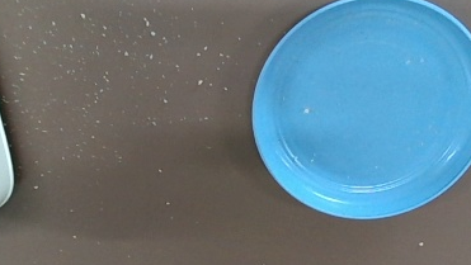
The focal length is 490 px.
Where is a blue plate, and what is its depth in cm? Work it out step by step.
Pixel: (373, 102)
Edges: (288, 191), (457, 22)
Apparent span = √((457 - 288)² + (191 - 22)²) = 239 px
Real span ≈ 19.5 cm
Depth = focal length · real span / apparent span = 490 · 19.5 / 239 = 40.0 cm
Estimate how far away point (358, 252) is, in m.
0.50
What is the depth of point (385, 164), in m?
0.45
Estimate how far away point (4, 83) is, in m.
0.44
